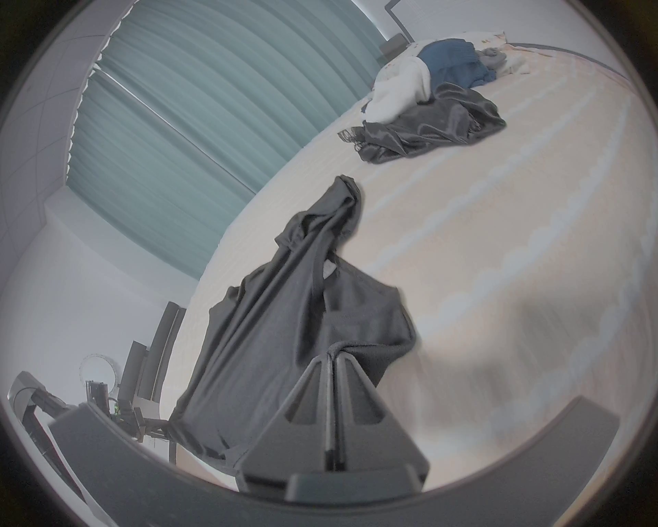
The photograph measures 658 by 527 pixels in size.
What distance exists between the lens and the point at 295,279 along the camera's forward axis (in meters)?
0.237

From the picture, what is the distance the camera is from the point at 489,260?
101 millimetres

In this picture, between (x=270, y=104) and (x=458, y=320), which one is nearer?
(x=458, y=320)

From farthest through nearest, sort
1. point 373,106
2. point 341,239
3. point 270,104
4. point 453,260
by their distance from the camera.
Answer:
point 270,104 → point 373,106 → point 341,239 → point 453,260

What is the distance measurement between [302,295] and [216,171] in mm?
1706

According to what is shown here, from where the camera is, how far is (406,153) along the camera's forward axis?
220mm

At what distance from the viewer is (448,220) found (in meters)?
0.139

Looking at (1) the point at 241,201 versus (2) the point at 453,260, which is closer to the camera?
(2) the point at 453,260

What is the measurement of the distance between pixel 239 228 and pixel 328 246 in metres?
0.826

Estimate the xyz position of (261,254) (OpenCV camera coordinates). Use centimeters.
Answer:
(-15.8, -2.1, 40.4)

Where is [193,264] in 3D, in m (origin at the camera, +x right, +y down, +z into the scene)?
(-1.808, 0.015, 2.031)

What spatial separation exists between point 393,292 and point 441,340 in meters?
0.052

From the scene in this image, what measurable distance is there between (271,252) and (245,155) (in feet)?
4.594

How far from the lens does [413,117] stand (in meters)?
0.199

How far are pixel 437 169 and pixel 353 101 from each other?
146.1 centimetres

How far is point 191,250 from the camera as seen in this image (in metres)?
1.880

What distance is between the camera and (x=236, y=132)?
1136mm

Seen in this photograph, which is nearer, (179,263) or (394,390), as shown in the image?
(394,390)

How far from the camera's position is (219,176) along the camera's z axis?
4.435 ft

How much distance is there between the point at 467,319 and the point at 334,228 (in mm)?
178

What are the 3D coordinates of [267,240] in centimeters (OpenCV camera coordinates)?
(-15.1, -5.6, 42.7)

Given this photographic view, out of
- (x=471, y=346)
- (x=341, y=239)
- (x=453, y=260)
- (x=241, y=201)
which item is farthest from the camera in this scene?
(x=241, y=201)

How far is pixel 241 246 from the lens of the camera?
2.006 feet
